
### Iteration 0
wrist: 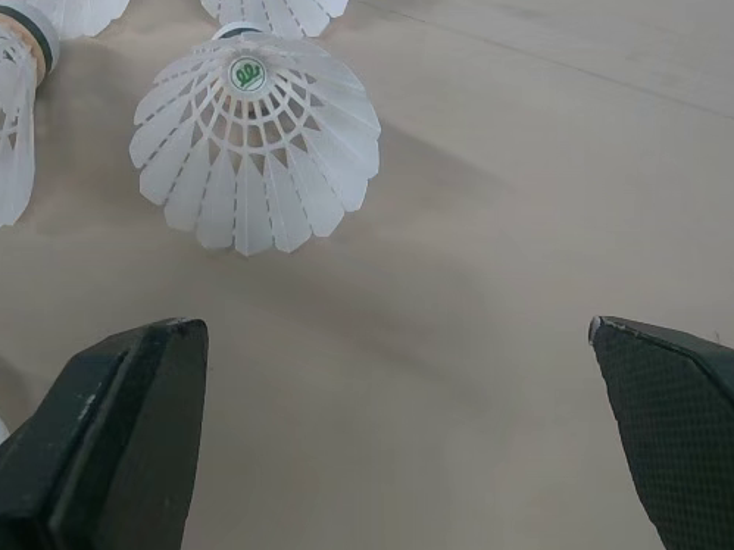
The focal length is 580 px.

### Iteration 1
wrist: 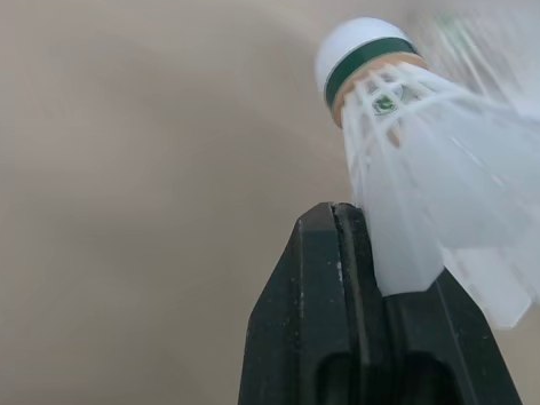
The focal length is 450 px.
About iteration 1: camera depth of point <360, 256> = 6.7 centimetres

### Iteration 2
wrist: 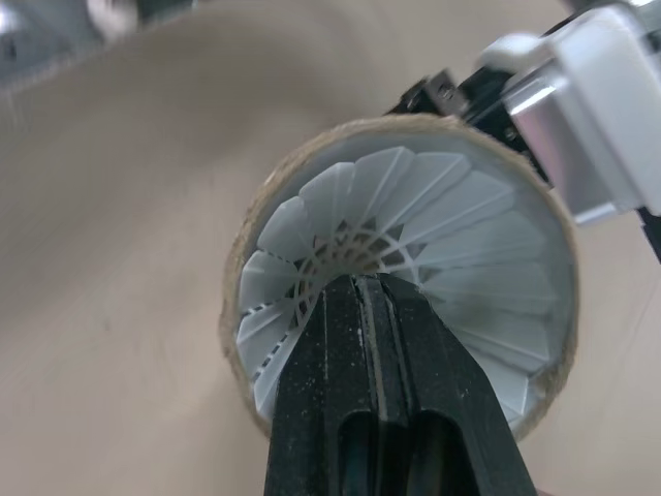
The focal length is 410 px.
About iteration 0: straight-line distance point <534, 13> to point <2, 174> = 21.8 centimetres
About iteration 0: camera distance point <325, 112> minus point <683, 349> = 10.6 centimetres
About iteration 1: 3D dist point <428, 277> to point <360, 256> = 1.0 centimetres
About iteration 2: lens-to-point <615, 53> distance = 9.1 centimetres
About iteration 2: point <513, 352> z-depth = 9.8 centimetres
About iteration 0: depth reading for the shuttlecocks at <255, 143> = 18.4 centimetres
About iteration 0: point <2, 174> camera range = 17.5 centimetres
